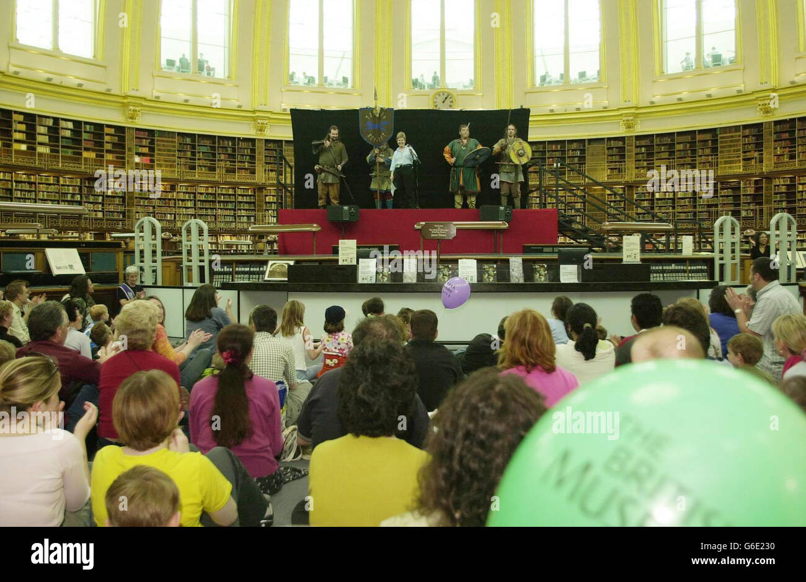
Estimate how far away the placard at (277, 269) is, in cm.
696.1
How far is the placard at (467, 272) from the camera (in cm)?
643.4
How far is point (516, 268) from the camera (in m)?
6.398
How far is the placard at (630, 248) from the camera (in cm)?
701.6
